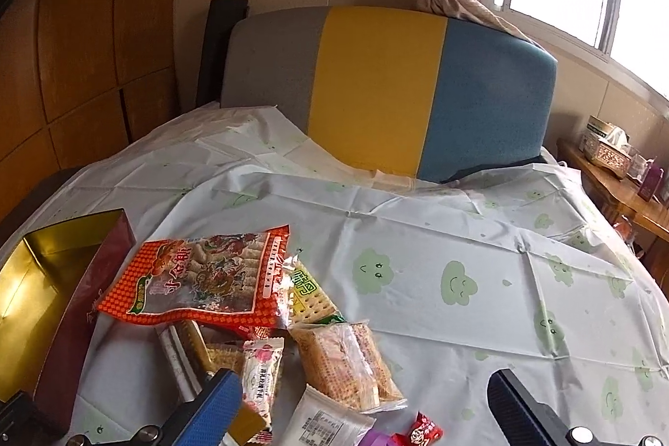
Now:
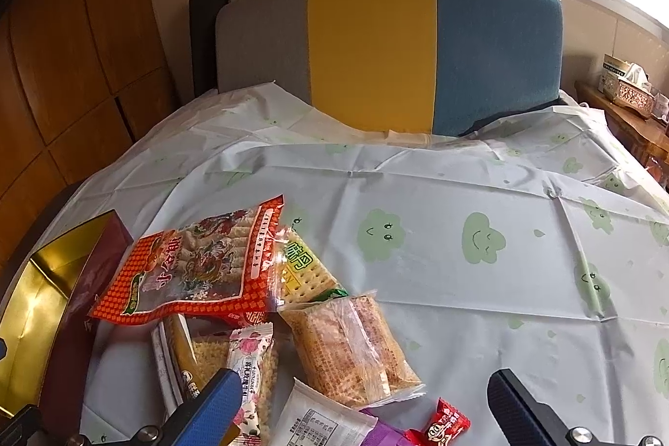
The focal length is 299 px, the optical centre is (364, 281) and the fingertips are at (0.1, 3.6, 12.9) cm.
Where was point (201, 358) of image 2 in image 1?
[214, 363]
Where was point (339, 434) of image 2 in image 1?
[345, 431]
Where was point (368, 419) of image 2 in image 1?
[368, 420]
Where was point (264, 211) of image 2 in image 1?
[273, 238]
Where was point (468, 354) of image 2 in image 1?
[443, 377]
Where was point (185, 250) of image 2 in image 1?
[196, 262]
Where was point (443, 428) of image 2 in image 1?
[423, 433]
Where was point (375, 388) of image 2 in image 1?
[368, 399]
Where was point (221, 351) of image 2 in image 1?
[233, 358]
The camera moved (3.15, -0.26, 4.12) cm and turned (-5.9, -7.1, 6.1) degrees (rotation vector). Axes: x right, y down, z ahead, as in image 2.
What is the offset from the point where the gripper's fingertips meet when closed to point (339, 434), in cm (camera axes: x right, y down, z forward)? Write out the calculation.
Same point in image 1: (345, 431)
Lens distortion: significant, but it mostly cancels in the depth
Corrected for the turn = (345, 431) rotated by (5.9, 7.1, -6.1) degrees = (396, 394)
Shift in x = 396 - 339 = 57 px
Pixels from centre = 396 - 364 = 32 px
Depth = (focal length * move right - pixels from centre * move ahead) / shift = (299 * 3.15 - 32 * 4.12) / 57 = (941.85 - 131.84) / 57 = 810.01 / 57 = 14.2 cm
Right of the camera ≈ -1.3 cm
Down from the camera ≈ 8.0 cm
Offset = (right, down, depth) - fingertips = (-1.3, 8.0, 14.2) - (0.1, 3.6, 12.9) = (-1.4, 4.4, 1.3) cm
Is that point where the fingertips would close? no
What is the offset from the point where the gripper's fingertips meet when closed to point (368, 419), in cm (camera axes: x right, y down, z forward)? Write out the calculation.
Same point in image 1: (368, 420)
Lens distortion: small
Corrected for the turn = (368, 420) rotated by (5.9, 7.1, -6.1) degrees = (417, 382)
Shift in x = 417 - 368 = 49 px
Pixels from centre = 417 - 364 = 53 px
Depth = (focal length * move right - pixels from centre * move ahead) / shift = (299 * 3.15 - 53 * 4.12) / 49 = (941.85 - 218.36) / 49 = 723.49 / 49 = 14.8 cm
Right of the camera ≈ 0.3 cm
Down from the camera ≈ 7.4 cm
Offset = (right, down, depth) - fingertips = (0.3, 7.4, 14.8) - (0.1, 3.6, 12.9) = (0.2, 3.8, 1.9) cm
Is that point where the fingertips would close? no
